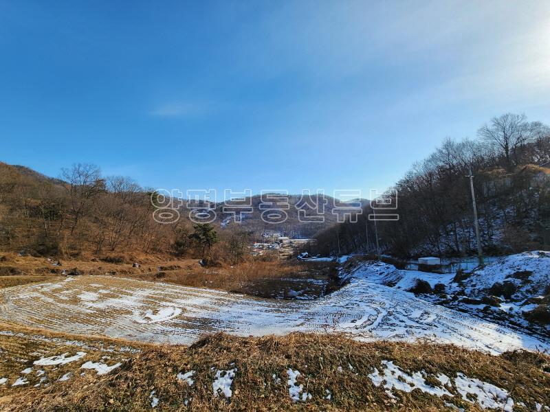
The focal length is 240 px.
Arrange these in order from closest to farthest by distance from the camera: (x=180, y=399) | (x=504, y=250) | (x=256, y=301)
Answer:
1. (x=180, y=399)
2. (x=256, y=301)
3. (x=504, y=250)

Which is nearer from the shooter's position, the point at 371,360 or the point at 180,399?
the point at 180,399

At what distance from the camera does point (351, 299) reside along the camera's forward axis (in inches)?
565

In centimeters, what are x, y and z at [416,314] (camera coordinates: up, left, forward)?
(-469, -608, 1031)

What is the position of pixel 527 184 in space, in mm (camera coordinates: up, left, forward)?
(2590, -30217, 28656)

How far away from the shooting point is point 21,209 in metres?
37.2

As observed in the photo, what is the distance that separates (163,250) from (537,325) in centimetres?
4664

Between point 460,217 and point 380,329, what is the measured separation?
3240cm

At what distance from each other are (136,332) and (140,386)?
21.2ft

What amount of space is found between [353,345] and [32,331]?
10.8m

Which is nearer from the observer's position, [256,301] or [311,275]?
[256,301]

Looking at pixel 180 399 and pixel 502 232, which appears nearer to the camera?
pixel 180 399

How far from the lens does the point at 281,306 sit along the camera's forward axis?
13617mm

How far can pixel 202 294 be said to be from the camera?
53.5 feet

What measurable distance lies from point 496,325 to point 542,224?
2435cm

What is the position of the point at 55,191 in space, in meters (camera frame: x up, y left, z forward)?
(2.85, 42.29, 46.12)

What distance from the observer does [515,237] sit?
23.2m

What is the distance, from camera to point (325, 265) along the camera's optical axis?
144 feet

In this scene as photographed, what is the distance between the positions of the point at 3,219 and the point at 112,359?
4077 centimetres

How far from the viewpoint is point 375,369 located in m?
4.29

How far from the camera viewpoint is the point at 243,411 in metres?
3.41

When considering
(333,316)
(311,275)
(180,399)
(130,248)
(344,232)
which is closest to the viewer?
(180,399)

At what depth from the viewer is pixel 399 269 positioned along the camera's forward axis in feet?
72.0
